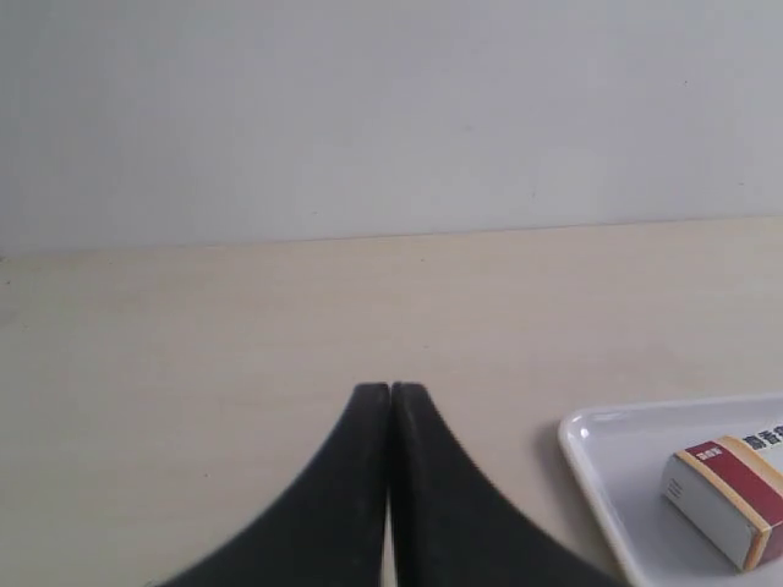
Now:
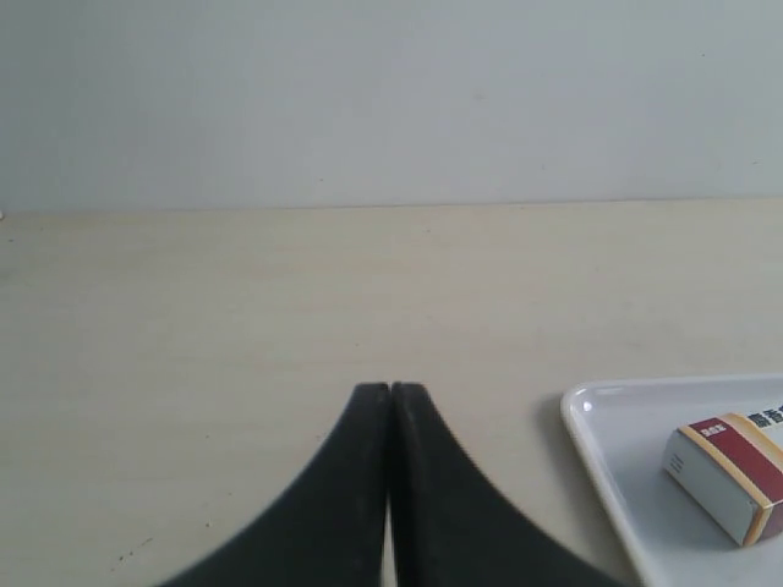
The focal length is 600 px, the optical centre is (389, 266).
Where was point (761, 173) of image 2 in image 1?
[749, 195]
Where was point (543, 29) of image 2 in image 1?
[528, 63]
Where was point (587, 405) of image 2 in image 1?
[584, 432]
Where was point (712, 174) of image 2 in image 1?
[701, 197]
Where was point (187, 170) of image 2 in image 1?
[184, 208]
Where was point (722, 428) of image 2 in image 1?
[718, 451]
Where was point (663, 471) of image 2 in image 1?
[662, 496]
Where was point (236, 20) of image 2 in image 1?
[230, 62]
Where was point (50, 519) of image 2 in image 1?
[48, 562]
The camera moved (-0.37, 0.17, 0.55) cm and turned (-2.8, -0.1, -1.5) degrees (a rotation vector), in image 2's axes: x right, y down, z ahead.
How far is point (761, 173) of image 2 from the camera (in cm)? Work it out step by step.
Same point in image 1: (749, 195)
Lens distortion: small
With the camera's turn undone = (749, 195) rotated by (2.8, 0.1, 1.5) degrees = (755, 175)
Parallax in x = 755 - 761 = -6 px, too small to triangulate
Depth by eye ≈ 70.0 cm
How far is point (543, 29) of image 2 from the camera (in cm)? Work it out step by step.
Same point in image 1: (528, 63)
Lens distortion: small
With the camera's turn undone = (528, 63) rotated by (2.8, 0.1, 1.5) degrees = (537, 33)
Parallax in x = 537 - 543 = -6 px, too small to triangulate
Depth by eye ≈ 59.5 cm
